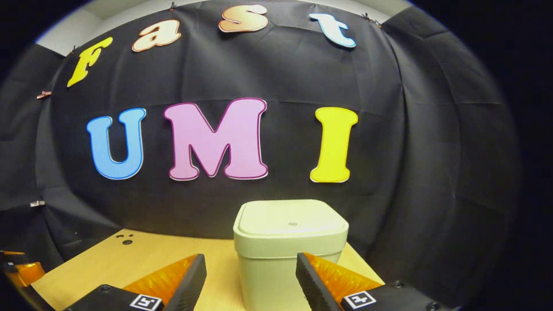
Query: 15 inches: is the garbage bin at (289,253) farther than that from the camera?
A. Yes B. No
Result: B. No
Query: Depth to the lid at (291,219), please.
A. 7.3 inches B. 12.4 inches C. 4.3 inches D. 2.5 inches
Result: B. 12.4 inches
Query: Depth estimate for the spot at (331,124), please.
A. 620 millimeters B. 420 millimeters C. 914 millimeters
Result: A. 620 millimeters
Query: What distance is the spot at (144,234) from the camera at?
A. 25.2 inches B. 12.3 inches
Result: A. 25.2 inches
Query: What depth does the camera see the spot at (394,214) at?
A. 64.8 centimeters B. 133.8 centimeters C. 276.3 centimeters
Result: A. 64.8 centimeters
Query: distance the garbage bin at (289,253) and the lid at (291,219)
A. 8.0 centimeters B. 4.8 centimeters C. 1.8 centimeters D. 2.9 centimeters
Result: A. 8.0 centimeters
